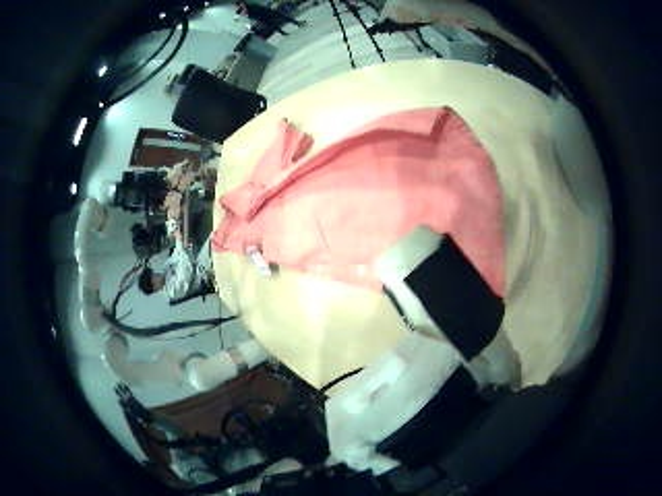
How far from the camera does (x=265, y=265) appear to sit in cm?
34.1

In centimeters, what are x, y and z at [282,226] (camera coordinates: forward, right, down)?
(30.7, -8.9, -3.6)

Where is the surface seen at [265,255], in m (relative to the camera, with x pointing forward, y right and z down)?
(0.329, -0.133, 0.025)

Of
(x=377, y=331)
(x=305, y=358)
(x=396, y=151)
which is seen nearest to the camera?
(x=396, y=151)

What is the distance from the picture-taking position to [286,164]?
0.962 feet

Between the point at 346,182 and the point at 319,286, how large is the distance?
0.626ft

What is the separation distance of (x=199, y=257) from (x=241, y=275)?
1066 millimetres

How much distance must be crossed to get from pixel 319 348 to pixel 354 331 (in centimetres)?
11.1

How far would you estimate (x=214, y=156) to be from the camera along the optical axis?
899 millimetres

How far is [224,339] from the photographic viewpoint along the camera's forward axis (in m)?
1.59

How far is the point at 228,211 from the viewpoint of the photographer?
1.243 ft

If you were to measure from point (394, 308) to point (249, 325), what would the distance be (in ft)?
1.72

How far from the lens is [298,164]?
22.2cm

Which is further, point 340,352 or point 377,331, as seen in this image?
point 340,352

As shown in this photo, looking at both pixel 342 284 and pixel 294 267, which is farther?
pixel 294 267

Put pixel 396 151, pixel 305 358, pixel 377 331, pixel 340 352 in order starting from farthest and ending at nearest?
pixel 305 358
pixel 340 352
pixel 377 331
pixel 396 151

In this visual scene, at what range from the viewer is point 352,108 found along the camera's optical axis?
0.731 feet

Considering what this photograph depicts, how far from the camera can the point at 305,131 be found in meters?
0.29

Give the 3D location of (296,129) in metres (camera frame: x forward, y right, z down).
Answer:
(0.300, -0.067, -0.261)

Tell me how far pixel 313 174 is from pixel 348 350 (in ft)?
1.09

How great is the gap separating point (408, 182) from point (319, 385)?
0.49 m

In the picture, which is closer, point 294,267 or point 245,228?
point 294,267

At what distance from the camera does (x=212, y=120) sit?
66.5cm
